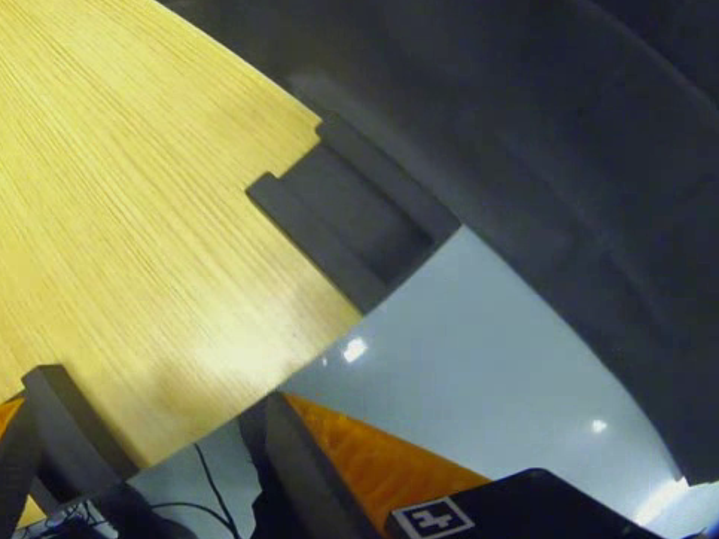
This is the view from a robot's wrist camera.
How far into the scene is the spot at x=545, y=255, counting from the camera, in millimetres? Estimated at 881 millimetres.
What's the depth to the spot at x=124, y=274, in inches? The depth is 7.9 inches.
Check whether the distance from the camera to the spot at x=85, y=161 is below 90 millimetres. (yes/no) No
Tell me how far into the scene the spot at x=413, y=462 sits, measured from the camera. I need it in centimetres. Approximately 11.7 centimetres.
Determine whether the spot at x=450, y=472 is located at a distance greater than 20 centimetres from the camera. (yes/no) No
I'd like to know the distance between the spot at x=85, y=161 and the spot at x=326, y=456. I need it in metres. Straight line: 0.200 metres.
